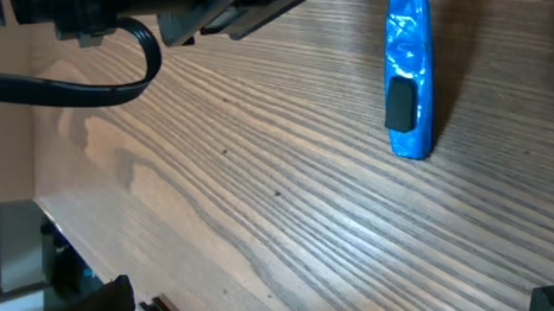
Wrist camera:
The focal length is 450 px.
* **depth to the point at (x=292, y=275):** 0.301 meters
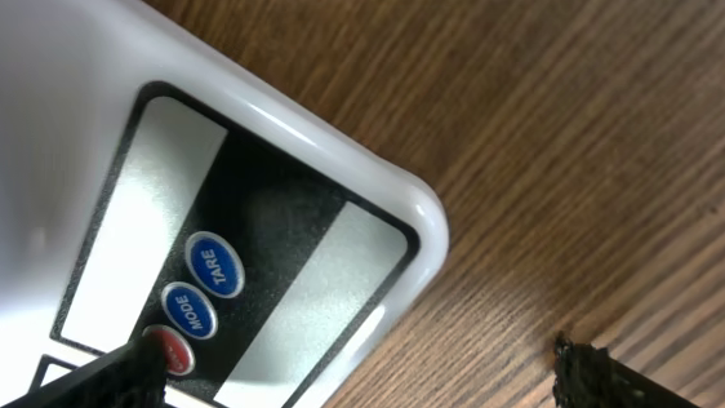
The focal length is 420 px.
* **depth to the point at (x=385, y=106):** 0.086 meters
